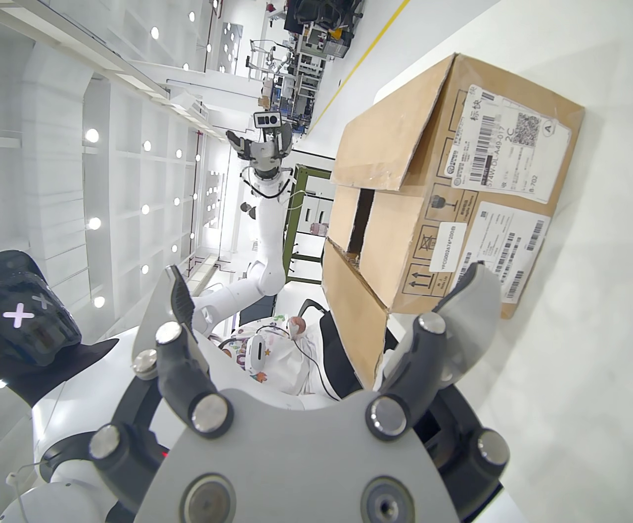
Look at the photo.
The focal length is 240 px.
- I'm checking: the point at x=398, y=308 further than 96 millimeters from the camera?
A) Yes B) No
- A
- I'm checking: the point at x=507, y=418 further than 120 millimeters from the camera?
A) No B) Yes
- B
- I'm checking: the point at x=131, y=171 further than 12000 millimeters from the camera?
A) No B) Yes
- A
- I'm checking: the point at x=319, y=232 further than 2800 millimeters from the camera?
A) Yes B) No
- B
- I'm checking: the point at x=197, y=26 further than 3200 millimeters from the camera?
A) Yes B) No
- A
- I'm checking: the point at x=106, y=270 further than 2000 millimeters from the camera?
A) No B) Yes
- B
